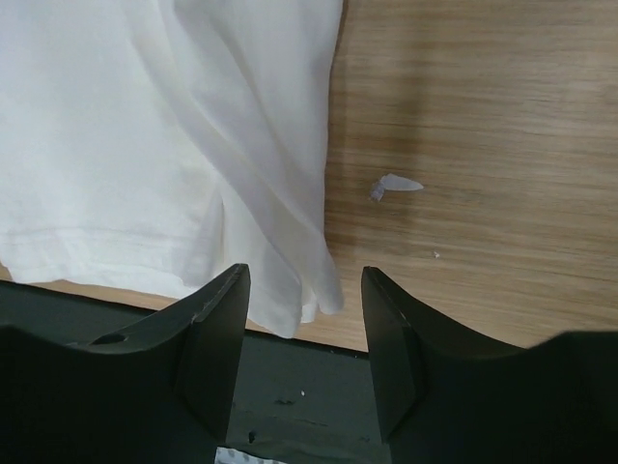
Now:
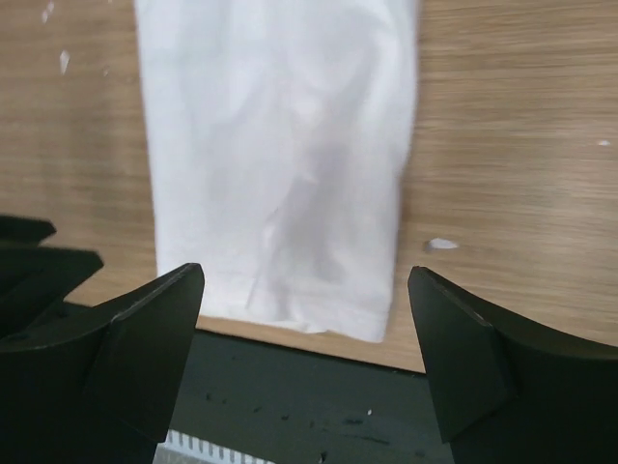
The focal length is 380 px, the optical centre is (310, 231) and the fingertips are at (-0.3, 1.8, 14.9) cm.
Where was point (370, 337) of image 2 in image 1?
[284, 332]
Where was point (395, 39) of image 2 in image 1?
out of view
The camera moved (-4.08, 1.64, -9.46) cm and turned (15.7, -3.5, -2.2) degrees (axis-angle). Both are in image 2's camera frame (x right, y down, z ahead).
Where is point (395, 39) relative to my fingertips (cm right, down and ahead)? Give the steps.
In image 1: out of view, so can't triangulate
Estimated depth: about 23.5 cm
Right of the camera = (x - centre x) * depth / focal length = (395 - 310) * 23.5 / 380 = 5.3 cm
Down from the camera = (y - centre y) * depth / focal length = (39 - 231) * 23.5 / 380 = -11.9 cm
Offset = (right, down, depth) - fingertips = (5.3, -11.9, 23.5) - (-0.3, 1.8, 14.9) = (5.6, -13.7, 8.6) cm
Between the fingers? no
